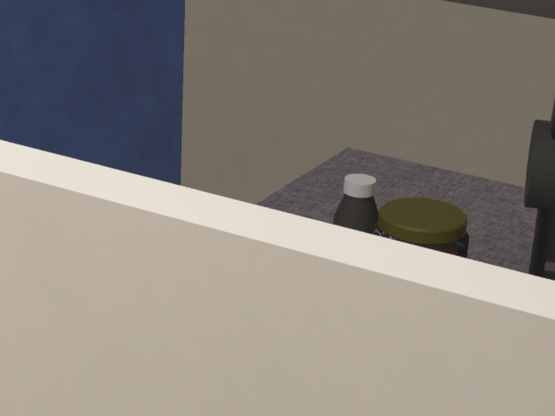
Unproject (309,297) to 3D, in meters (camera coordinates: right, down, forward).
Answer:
(0.008, 0.022, 0.298)

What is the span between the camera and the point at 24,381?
35.5 centimetres

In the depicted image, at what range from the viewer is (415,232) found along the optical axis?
1.080 meters

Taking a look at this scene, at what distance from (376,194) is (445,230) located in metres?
0.399

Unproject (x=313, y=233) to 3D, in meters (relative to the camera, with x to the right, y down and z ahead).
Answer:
(0.009, 0.006, 0.306)

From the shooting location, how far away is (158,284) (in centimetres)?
31.9

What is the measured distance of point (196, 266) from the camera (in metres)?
0.311

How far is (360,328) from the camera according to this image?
0.293 meters

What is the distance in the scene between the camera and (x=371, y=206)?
1.149 meters

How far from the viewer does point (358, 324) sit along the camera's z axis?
293mm

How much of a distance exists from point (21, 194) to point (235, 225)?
64 millimetres

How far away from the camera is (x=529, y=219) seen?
1430 mm

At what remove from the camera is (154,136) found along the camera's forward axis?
1.712 m

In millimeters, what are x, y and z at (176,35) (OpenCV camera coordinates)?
(-141, -241, 1702)
